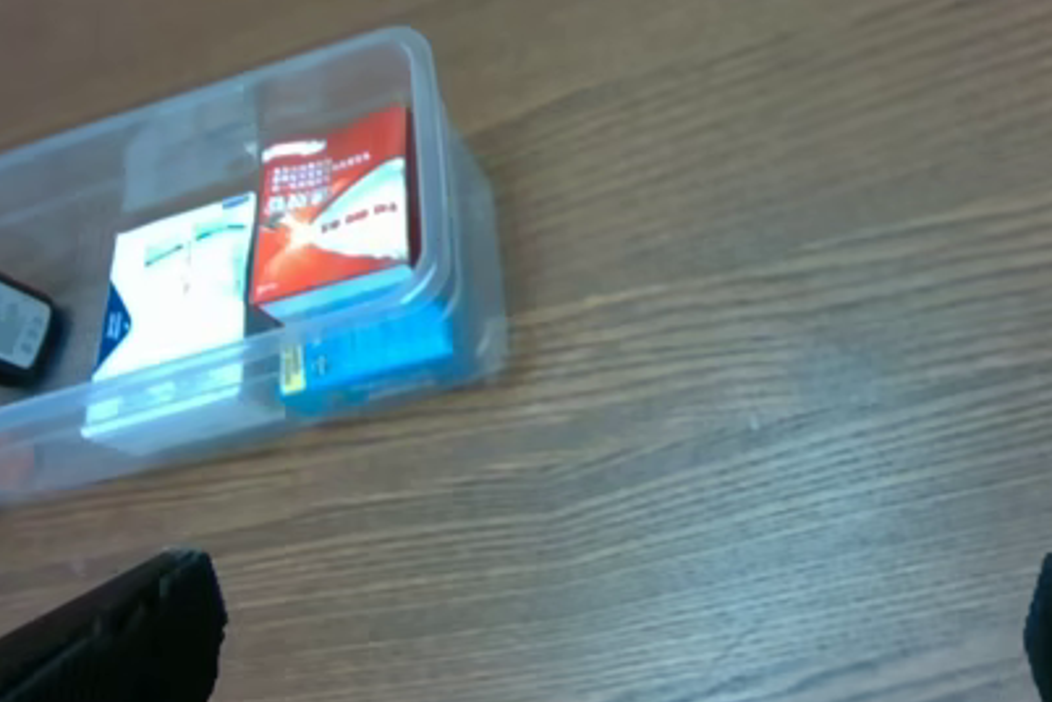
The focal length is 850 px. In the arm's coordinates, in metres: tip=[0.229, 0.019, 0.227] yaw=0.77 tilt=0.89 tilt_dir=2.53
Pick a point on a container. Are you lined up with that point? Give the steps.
Container: pixel (30, 210)
Spot straight below the gripper: (770, 661)
Gap right in the image ≈ -0.337 m
Gap up in the image ≈ 0.198 m
Image right, in the arm's axes = (cos(yaw), sin(yaw)) = (cos(0.77), sin(0.77)) = (0.718, 0.696)
Image up, in the arm's axes = (-sin(yaw), cos(yaw)) = (-0.696, 0.718)
Move = gap right × image right + gap up × image up = -0.337 × (0.718, 0.696) + 0.198 × (-0.696, 0.718) = (-0.380, -0.092) m
Target = tip + move = (0.229, 0.019) + (-0.380, -0.092) = (-0.151, -0.073) m
Distance to move = √((-0.380)² + (-0.092)²) = 0.391 m
Lined up (within 0.02 m)? 0.391 ≥ 0.02, so no
